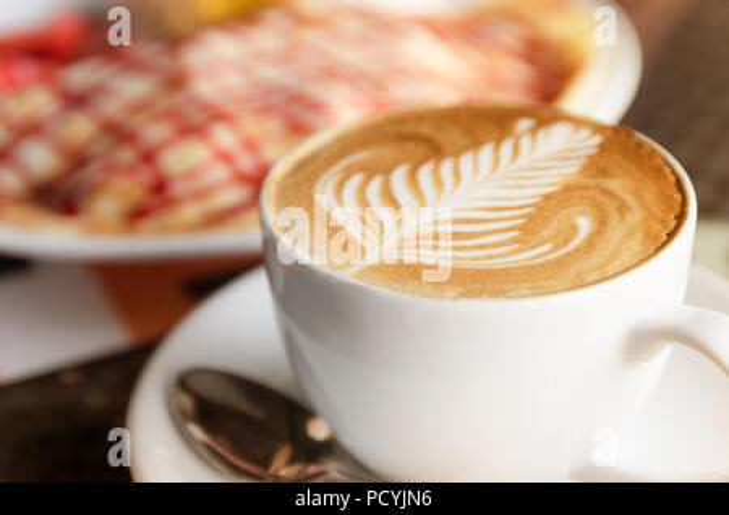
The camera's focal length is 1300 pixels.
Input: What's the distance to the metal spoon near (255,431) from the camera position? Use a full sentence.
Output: The distance between the lens and the metal spoon near (255,431) is 29.1 centimetres.
